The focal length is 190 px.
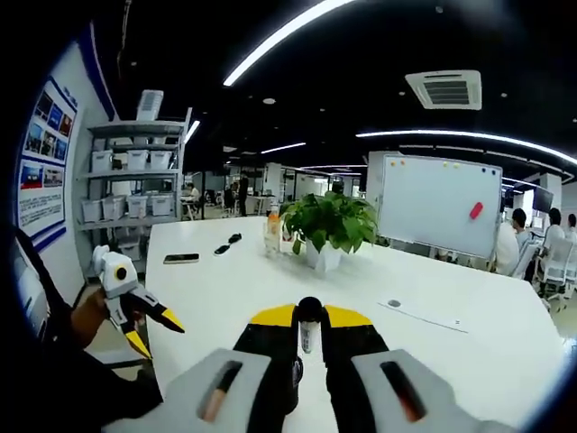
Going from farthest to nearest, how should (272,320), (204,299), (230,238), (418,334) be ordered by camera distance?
(230,238), (204,299), (418,334), (272,320)

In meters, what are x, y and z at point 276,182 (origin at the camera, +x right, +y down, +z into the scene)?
(-0.767, -1.107, 5.439)

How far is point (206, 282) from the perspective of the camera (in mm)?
542

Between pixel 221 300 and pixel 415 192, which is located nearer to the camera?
pixel 221 300

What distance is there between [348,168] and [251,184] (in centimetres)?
285.2

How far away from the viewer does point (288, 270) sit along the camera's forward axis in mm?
727

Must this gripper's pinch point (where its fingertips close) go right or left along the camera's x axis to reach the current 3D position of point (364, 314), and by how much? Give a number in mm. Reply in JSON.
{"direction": "right", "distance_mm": 155}

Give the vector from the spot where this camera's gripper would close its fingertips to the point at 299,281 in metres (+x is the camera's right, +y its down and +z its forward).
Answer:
(-0.021, 0.155, 0.504)

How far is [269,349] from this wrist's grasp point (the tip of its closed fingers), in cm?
7.2

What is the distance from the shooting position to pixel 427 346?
0.285 metres

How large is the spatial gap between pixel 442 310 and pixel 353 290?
307mm

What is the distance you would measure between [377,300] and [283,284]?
30.6 cm

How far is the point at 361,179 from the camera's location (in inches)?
190.08

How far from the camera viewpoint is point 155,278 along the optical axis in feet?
1.611

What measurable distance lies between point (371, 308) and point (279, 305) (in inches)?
10.13

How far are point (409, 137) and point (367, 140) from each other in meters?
1.135

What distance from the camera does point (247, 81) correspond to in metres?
2.255

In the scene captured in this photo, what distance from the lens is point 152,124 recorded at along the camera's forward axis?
4.702 ft

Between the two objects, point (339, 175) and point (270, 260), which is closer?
point (270, 260)

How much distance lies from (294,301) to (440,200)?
1.111 metres

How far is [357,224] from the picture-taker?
2.113 feet

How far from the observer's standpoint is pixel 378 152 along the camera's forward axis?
4.668 meters

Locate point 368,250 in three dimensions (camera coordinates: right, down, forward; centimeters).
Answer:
(37.9, 17.1, 105.0)

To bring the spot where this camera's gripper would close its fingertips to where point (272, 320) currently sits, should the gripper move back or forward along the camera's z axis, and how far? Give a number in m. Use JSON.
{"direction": "back", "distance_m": 0.044}

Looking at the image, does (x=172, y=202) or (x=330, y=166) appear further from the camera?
(x=330, y=166)

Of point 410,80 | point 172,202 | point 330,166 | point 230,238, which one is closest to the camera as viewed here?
point 230,238

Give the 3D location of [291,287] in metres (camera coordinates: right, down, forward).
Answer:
(-0.036, 0.216, 0.592)
